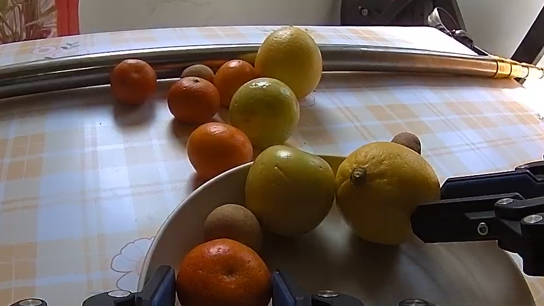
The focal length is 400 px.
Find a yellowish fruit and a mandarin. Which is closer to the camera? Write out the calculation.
Yellowish fruit: pixel (290, 55), depth ≈ 30.1 cm
Mandarin: pixel (221, 282), depth ≈ 13.3 cm
Depths: 13.3 < 30.1
Closer: mandarin
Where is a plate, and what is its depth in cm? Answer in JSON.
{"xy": [472, 279], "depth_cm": 18.6}
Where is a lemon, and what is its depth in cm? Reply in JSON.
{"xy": [383, 179], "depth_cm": 17.3}
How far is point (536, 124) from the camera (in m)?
0.37
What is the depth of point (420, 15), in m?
1.03
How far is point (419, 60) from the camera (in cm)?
39.8
